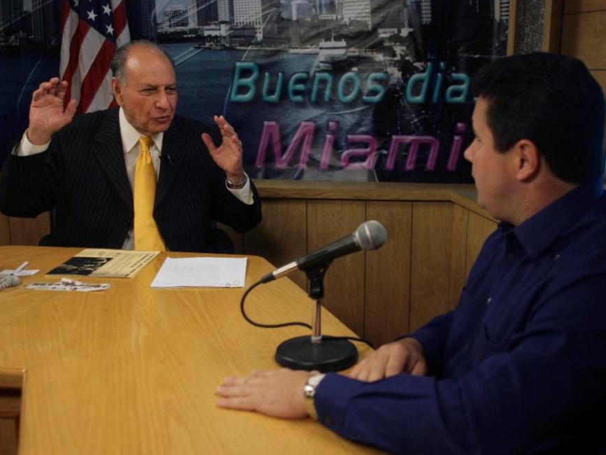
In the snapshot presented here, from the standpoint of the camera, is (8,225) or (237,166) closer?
(237,166)

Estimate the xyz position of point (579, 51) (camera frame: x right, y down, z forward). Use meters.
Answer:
(0.99, -0.63, 2.58)

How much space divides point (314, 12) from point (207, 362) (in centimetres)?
206

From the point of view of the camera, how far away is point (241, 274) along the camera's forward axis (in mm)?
2025

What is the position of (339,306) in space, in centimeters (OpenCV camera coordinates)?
(16, 35, 317)

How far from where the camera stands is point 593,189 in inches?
43.9

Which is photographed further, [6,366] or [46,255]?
[46,255]

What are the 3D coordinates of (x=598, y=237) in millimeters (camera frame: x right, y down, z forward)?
(432, 14, 1058)

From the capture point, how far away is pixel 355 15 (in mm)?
3057

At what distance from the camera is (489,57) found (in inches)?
119

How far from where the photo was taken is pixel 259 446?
3.55 ft

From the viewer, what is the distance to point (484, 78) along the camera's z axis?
1.15 metres

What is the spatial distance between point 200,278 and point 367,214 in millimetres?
1220

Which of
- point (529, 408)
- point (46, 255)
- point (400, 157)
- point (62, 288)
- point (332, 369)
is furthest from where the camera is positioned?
point (400, 157)

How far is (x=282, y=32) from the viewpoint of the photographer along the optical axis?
3.11 metres

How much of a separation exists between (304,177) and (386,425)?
223cm

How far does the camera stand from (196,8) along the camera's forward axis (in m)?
3.12

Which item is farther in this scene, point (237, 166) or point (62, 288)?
point (237, 166)

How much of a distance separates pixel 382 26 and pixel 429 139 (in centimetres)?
52

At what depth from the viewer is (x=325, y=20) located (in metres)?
3.08

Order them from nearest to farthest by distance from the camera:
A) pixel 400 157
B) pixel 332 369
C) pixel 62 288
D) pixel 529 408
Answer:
pixel 529 408 < pixel 332 369 < pixel 62 288 < pixel 400 157

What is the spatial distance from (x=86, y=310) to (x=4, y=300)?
24 cm

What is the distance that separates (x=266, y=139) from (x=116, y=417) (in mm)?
2140
